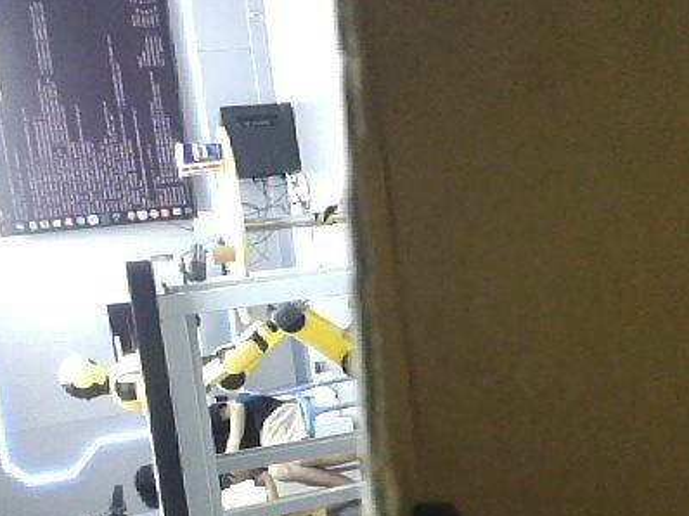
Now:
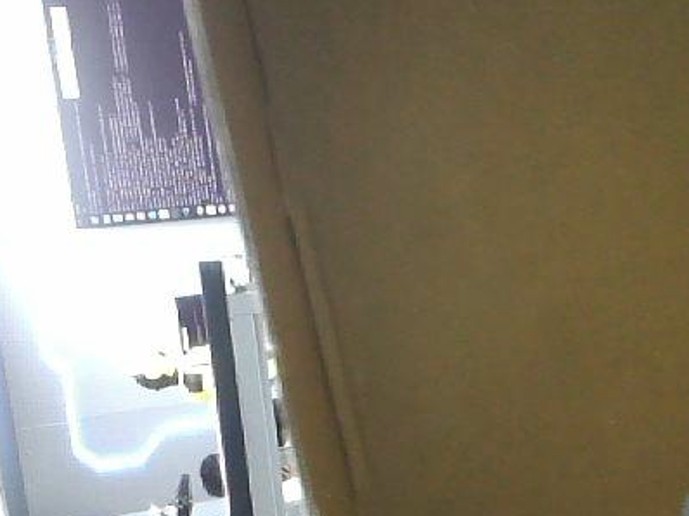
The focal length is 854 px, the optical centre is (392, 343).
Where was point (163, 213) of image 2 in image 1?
[92, 219]
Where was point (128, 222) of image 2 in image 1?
[56, 229]
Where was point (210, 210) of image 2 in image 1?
[141, 215]
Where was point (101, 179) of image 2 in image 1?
[26, 184]
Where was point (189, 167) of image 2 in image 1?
[119, 171]
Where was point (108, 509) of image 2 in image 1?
out of view
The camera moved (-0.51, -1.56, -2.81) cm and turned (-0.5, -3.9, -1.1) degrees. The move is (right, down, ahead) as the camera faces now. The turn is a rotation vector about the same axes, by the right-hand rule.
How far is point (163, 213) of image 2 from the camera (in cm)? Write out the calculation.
Same point in image 1: (92, 219)
Lens distortion: small
Without the rotation = (92, 219) rotated by (0.5, 3.9, 1.1) degrees = (158, 209)
Disparity in x = 158 - 163 = -5 px, too small to triangulate
Depth ≈ 408.3 cm
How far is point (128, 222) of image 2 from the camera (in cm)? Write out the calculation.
Same point in image 1: (56, 229)
Lens distortion: small
Without the rotation = (56, 229) rotated by (0.5, 3.9, 1.1) degrees = (123, 218)
Disparity in x = 123 - 128 = -5 px, too small to triangulate
Depth ≈ 406.4 cm
